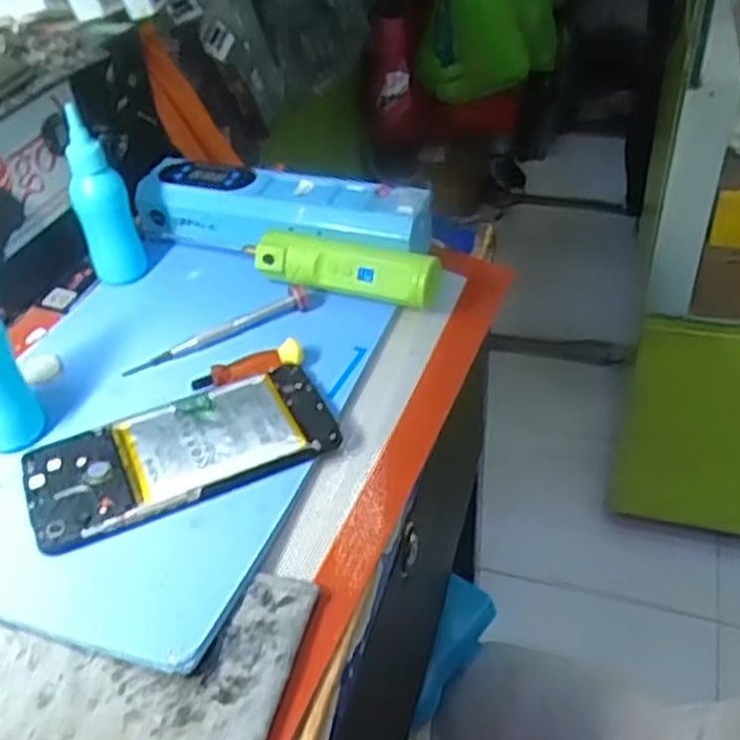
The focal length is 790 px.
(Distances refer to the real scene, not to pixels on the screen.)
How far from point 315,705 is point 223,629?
5.2 cm

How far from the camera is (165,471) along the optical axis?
40.4cm

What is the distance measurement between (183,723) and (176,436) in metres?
0.150

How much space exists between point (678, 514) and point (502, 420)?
1.322 ft

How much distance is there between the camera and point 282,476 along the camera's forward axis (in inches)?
16.14

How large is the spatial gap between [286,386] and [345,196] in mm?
160

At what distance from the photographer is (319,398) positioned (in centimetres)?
44.3

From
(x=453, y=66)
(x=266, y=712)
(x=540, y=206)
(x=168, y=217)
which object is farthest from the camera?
(x=540, y=206)

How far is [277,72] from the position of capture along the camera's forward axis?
0.981 meters

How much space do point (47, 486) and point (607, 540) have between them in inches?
44.27

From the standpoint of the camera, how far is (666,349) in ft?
3.413

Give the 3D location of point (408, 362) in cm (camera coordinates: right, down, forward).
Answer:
(2.4, -0.5, 48.9)

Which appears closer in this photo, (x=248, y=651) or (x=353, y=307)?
(x=248, y=651)

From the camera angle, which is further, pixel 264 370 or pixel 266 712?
pixel 264 370

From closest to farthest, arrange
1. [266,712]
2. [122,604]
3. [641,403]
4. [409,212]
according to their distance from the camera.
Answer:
[266,712], [122,604], [409,212], [641,403]

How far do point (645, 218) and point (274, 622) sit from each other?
193.1cm

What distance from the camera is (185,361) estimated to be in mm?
477

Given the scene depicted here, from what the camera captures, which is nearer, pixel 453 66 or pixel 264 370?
pixel 264 370

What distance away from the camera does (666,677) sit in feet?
3.986

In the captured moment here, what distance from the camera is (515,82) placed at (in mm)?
1753

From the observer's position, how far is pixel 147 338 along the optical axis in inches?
20.02

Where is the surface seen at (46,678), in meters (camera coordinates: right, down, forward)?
(-0.139, 0.132, 0.340)

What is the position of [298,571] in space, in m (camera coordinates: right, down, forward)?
(-0.035, 0.098, 0.385)
